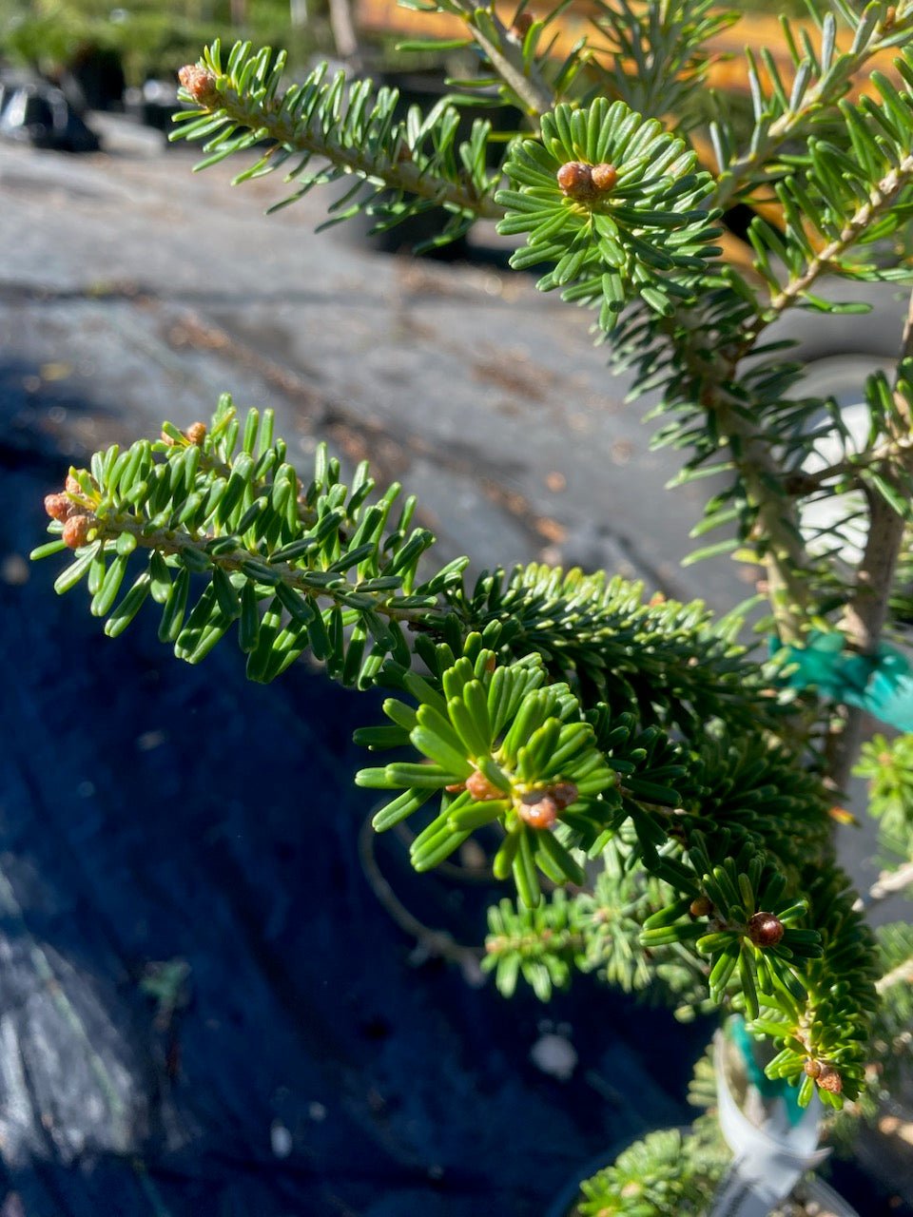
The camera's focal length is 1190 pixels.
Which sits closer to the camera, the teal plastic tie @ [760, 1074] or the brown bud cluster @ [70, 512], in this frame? That's the brown bud cluster.
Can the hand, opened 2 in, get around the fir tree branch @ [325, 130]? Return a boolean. True
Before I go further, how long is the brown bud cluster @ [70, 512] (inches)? Somewhere around 0.5 in.
